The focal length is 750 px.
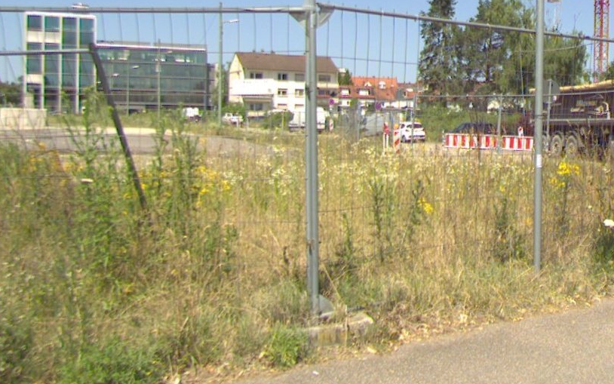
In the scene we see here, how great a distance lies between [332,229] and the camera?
247 inches

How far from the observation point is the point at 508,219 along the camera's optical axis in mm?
5691

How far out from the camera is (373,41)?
4681 mm

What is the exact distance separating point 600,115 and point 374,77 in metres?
24.9

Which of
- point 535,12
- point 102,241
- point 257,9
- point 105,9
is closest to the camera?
point 257,9

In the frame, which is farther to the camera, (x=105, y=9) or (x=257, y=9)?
(x=105, y=9)

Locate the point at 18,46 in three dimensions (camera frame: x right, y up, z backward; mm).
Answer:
(-1636, 827, -4686)

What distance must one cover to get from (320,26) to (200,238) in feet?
5.35

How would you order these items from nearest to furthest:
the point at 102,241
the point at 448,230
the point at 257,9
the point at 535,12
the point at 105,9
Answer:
the point at 257,9, the point at 105,9, the point at 102,241, the point at 448,230, the point at 535,12

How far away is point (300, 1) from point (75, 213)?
6.67ft

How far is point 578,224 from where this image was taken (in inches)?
211

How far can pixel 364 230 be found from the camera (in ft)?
17.6

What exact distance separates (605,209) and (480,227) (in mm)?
1791

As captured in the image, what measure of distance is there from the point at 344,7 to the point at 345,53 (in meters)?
0.27

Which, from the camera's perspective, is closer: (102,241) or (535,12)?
(102,241)

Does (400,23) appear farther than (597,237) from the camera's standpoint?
No

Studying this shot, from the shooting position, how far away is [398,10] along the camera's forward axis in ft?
15.4

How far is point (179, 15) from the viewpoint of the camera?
14.5 ft

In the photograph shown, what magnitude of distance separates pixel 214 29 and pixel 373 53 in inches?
2005

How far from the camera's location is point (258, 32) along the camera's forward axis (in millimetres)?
4237

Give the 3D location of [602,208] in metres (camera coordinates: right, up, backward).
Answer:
(2.58, -0.16, -6.26)

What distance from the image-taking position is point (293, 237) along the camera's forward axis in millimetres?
5766

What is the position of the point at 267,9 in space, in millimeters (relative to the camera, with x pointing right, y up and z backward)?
(-211, 985, -4247)
